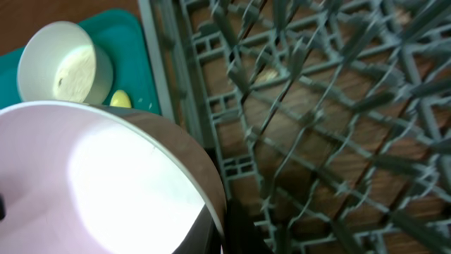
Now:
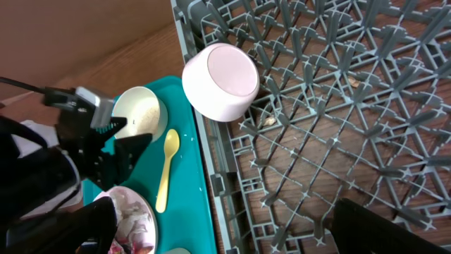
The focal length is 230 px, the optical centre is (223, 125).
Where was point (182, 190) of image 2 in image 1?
hidden
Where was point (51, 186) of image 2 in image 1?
moved
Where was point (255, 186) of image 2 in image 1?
[246, 172]
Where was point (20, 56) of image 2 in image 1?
out of view
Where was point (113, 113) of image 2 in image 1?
[22, 65]
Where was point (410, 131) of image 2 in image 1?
out of view
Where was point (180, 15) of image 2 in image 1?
out of view
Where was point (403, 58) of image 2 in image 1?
out of view
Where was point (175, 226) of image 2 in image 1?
hidden
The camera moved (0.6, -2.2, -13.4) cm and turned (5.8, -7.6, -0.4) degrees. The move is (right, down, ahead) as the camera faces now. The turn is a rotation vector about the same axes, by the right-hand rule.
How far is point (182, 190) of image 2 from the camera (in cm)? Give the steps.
Same point in image 1: hidden, so can't triangulate
Estimated depth ≈ 43.2 cm
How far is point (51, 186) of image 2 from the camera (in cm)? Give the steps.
Same point in image 1: it moved, so can't triangulate
Estimated depth ≈ 26.0 cm
